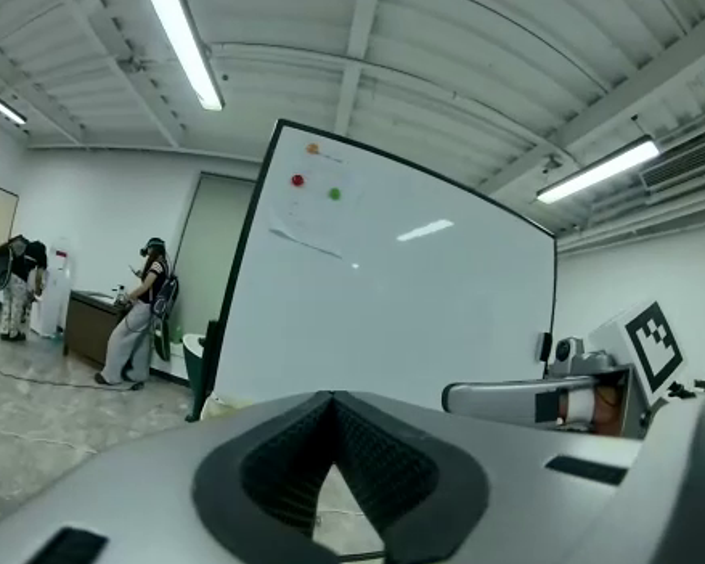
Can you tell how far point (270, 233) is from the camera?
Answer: Approximately 0.57 m.
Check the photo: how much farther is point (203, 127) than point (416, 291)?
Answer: Approximately 1.49 m.
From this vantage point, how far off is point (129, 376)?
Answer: Approximately 1.85 m.
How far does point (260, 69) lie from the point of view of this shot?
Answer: Approximately 1.45 m.
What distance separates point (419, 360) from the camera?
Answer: Approximately 0.66 m.
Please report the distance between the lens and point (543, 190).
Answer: Approximately 1.88 m.
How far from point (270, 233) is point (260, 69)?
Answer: Approximately 1.86 m.
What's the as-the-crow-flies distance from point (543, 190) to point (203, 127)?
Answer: Approximately 3.60 m.
